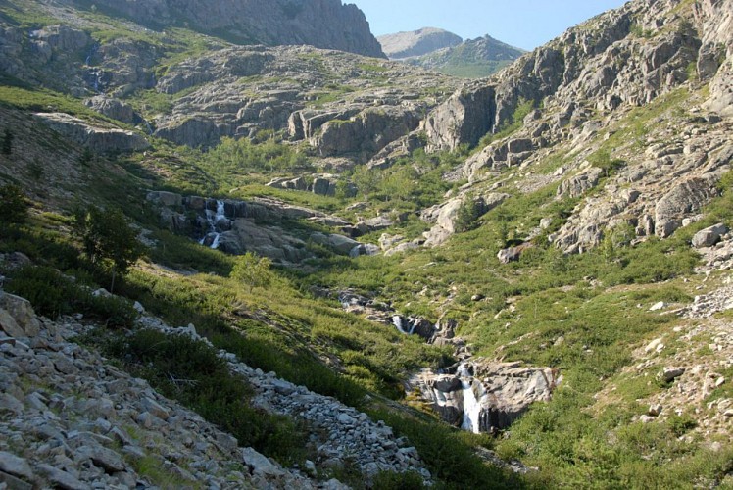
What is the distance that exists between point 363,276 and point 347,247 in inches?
593

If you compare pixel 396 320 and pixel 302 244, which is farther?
pixel 302 244

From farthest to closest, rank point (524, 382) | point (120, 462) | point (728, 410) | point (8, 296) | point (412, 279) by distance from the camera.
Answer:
1. point (412, 279)
2. point (524, 382)
3. point (728, 410)
4. point (8, 296)
5. point (120, 462)

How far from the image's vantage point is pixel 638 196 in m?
48.3

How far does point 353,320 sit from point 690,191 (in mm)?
32128

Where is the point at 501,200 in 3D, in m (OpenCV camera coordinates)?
(19.61, -6.49, 70.81)

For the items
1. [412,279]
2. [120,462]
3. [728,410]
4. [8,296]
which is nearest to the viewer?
[120,462]

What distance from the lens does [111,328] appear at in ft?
43.8

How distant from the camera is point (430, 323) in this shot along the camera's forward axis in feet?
141

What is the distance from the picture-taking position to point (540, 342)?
1233 inches

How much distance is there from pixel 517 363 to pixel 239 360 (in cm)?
2006

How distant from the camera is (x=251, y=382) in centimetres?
1389

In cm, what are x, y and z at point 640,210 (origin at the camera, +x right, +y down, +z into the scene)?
(2616, -332, 4647)

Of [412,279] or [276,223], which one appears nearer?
[412,279]

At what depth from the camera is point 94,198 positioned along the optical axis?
1887 inches

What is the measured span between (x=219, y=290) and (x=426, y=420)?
15108 mm

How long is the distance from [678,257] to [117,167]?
7068 centimetres

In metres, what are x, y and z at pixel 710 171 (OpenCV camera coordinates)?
(31.81, -6.83, 44.94)

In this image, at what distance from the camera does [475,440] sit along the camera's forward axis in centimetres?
1903

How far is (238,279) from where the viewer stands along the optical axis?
138 feet

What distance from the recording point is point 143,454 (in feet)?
23.0

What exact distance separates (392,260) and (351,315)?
23864 millimetres
